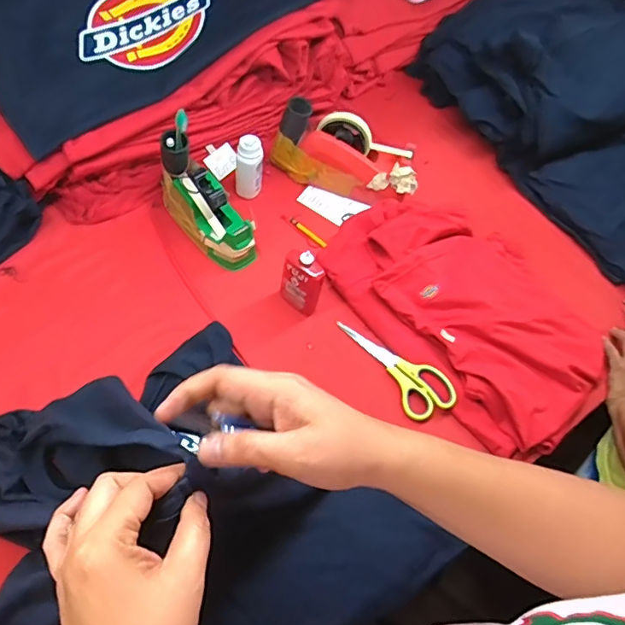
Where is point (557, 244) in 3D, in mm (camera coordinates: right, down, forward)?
(402, -110, 860)

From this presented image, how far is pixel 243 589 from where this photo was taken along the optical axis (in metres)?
0.545

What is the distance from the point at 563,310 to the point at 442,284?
192 millimetres

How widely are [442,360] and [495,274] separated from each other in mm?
177

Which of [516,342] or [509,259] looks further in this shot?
[509,259]

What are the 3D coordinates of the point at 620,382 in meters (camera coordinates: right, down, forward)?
(0.438, 0.102, 0.744)

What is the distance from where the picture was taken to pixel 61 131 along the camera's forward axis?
0.657m

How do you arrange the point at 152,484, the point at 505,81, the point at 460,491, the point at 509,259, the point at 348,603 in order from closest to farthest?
the point at 152,484 < the point at 460,491 < the point at 348,603 < the point at 509,259 < the point at 505,81

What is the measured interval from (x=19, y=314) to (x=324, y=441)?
533 mm

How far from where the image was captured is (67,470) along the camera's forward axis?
1.644 ft

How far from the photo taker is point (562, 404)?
69.2 cm

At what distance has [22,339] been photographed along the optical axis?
649mm

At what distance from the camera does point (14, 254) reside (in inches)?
27.98

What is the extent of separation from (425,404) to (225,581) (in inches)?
12.93

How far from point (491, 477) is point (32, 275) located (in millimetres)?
641

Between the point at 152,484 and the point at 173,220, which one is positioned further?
the point at 173,220

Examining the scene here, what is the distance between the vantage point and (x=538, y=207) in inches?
35.64

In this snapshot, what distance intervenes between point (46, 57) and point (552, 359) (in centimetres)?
81.1

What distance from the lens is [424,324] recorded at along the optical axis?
2.358ft

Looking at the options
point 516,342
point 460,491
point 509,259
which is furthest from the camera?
point 509,259

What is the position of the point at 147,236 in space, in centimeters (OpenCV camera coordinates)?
(-25.1, -11.3, 75.7)

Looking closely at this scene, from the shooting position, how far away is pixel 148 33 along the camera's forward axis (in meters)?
0.762

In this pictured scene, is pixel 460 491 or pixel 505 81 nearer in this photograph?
pixel 460 491
